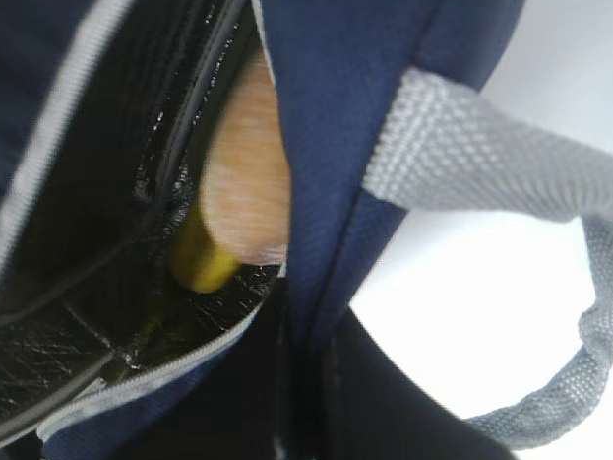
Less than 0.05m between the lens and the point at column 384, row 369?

no

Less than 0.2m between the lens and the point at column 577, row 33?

no

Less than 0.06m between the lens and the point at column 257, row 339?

no

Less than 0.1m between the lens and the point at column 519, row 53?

no

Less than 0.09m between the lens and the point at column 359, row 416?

yes

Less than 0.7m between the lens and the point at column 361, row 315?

yes

